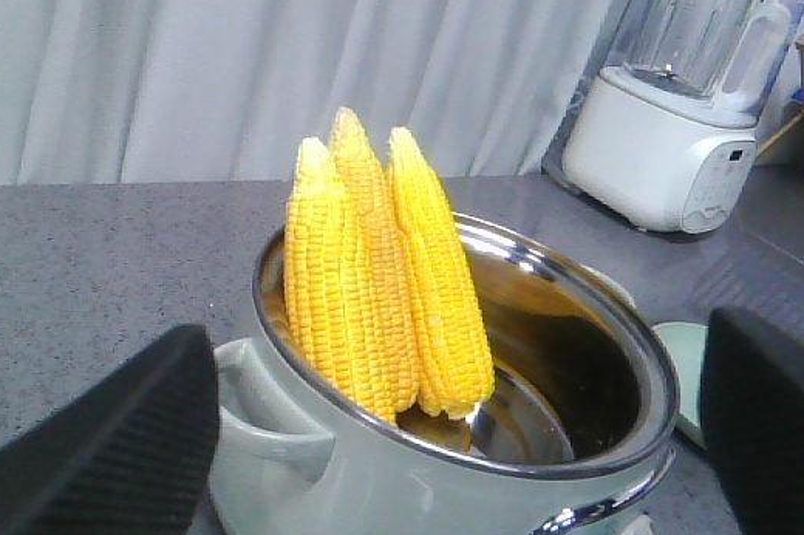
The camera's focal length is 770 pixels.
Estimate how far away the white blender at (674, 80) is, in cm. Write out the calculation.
Physical size ≈ 20.5 cm
Opposite edges: (610, 55), (758, 114)
Size in the image = sqrt((758 - 610)^2 + (114 - 55)^2) = 159 px
Distance from the camera = focal length * physical size / size in the image = 770 * 20.5 / 159 = 99.3 cm
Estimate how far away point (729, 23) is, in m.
0.979
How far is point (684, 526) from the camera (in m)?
0.525
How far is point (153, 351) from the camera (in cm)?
10.6
